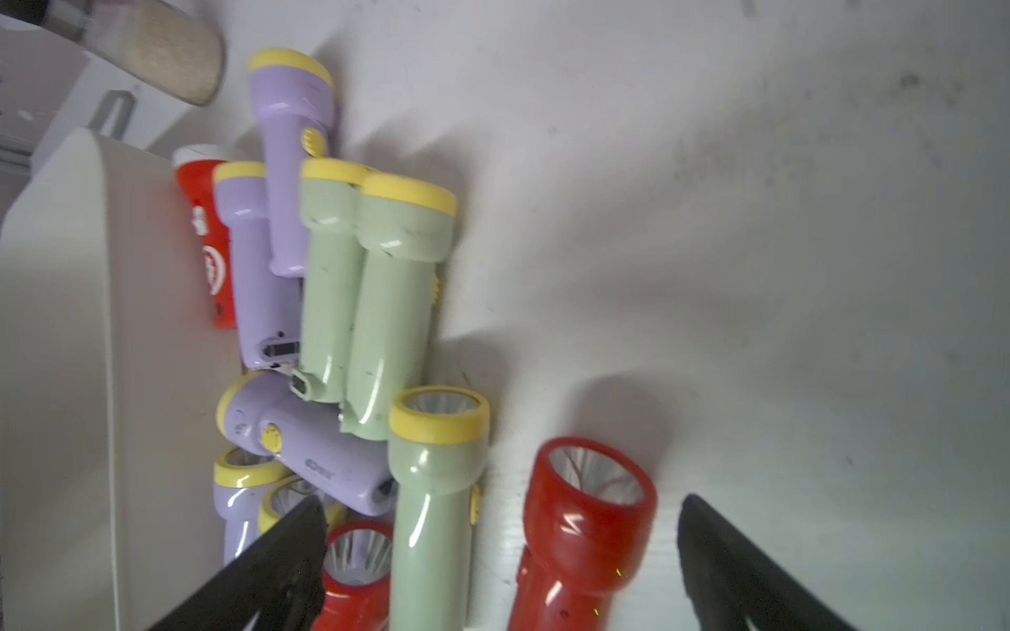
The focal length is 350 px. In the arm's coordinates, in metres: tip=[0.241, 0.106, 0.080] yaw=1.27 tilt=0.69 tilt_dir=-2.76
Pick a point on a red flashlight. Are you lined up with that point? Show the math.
Red flashlight: at (559, 590)
Where the gripper would land if lowered straight down: (550, 469)
Error right in the image ≈ 0.003 m
Error up in the image ≈ -0.038 m
Image right, in the arm's axes = (cos(yaw), sin(yaw)) = (cos(1.27), sin(1.27)) = (0.296, 0.955)
Image up, in the arm's axes = (-sin(yaw), cos(yaw)) = (-0.955, 0.296)
Move = error right * image right + error up * image up = 0.003 * (0.296, 0.955) + (-0.038) * (-0.955, 0.296) = (0.037, -0.008) m
Target = tip + move = (0.241, 0.106) + (0.037, -0.008) = (0.278, 0.098) m
Distance to move = sqrt(0.037^2 + (-0.008)^2) = 0.038 m
Lined up (within 0.02 m)? 0.038 >= 0.02, so no
